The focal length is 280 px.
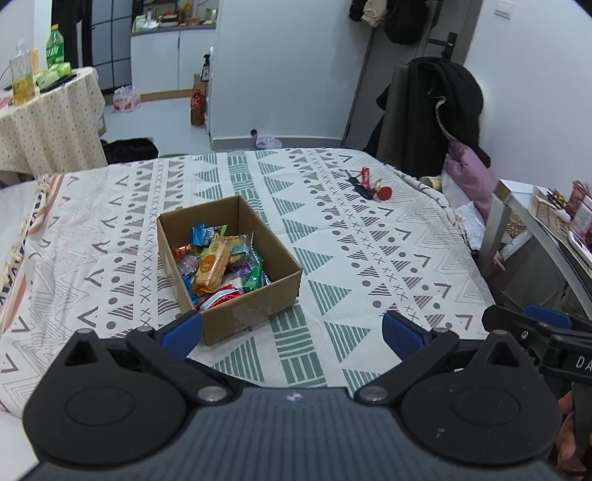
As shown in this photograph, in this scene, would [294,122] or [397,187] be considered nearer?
[397,187]

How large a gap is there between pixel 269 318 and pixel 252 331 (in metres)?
0.033

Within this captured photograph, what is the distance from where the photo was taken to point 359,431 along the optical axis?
0.152 ft

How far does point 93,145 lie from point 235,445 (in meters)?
1.132

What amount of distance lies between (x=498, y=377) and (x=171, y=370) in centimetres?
9.2

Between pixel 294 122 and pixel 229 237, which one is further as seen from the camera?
pixel 294 122

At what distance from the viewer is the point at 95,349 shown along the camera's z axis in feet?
0.224

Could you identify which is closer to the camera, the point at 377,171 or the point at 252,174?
the point at 252,174

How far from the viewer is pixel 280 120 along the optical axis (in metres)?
1.690

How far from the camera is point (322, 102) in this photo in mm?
1653

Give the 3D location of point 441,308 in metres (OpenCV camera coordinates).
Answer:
(0.289, 0.120, 0.470)

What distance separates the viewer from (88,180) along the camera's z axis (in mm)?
601

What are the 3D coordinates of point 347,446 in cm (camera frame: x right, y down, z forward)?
(1.1, 3.9, 4.3)

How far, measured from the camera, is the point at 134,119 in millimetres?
1907

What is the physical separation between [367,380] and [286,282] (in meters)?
0.195

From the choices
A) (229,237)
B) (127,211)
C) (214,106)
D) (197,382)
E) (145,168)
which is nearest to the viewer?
(197,382)

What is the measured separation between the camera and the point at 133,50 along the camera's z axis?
1.775m

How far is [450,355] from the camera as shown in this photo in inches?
3.03

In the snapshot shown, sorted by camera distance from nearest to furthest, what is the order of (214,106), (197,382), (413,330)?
(197,382)
(413,330)
(214,106)

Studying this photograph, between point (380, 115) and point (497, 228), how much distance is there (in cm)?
119.5

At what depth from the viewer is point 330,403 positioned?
2.19 inches

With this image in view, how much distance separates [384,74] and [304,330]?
154.9 centimetres

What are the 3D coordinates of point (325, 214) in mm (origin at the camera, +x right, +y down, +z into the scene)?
(75, -75, 626)
